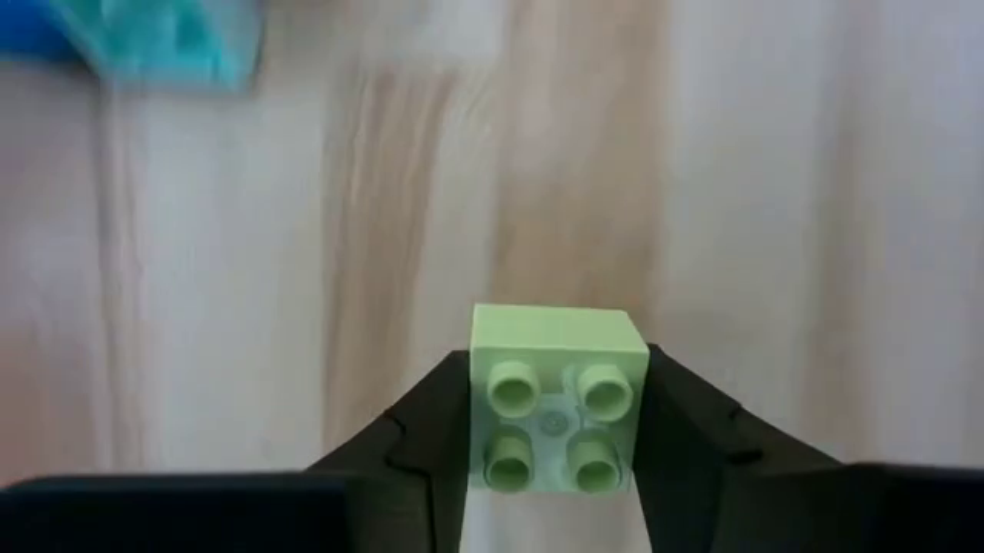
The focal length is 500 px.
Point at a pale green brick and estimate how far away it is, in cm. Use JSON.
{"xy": [555, 401], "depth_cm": 8.9}
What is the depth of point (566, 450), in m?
0.091
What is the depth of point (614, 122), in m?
0.128
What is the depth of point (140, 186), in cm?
12.5
